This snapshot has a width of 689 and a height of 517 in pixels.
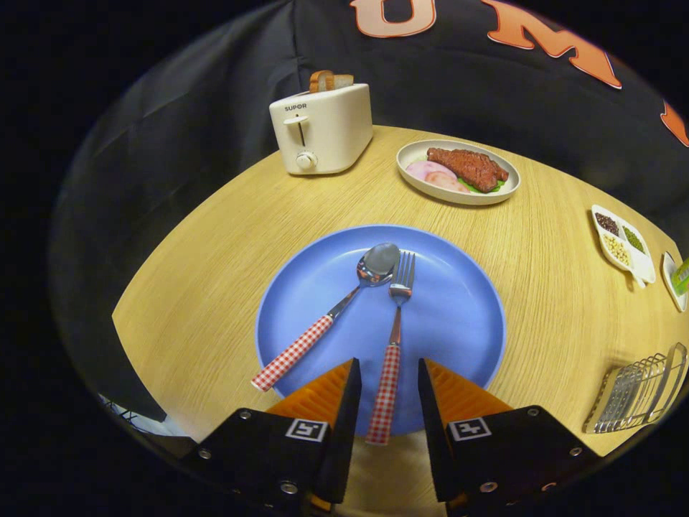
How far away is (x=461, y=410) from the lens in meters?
0.07

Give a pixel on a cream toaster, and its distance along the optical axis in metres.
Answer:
(320,128), 0.295 metres

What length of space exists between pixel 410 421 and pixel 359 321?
0.351 feet

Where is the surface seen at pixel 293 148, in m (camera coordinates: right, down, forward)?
(-0.090, -0.200, 0.334)

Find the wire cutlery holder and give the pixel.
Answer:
[639,392]

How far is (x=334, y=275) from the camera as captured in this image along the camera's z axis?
231mm

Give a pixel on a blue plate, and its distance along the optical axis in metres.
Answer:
(456, 316), 0.182 metres

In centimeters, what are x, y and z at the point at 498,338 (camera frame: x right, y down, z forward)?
(11.8, 7.2, 14.5)

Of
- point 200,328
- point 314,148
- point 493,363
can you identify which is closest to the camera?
point 493,363

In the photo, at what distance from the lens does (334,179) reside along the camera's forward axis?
0.37 meters

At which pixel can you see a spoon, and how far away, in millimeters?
[321,325], 185 millimeters

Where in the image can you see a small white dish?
(680, 301)

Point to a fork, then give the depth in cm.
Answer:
(393,337), 17.5 cm

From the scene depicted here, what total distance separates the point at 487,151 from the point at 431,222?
24.8 cm

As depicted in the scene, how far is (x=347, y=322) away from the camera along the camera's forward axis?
20.0 cm

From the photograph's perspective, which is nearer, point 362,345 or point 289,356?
point 289,356

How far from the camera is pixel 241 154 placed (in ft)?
2.55

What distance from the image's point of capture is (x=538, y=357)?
0.468 feet

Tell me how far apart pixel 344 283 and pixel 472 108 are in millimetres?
625

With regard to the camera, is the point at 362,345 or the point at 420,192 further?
the point at 420,192

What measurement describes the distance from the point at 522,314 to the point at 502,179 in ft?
0.85

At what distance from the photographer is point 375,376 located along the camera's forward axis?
6.45 inches

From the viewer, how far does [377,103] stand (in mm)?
604
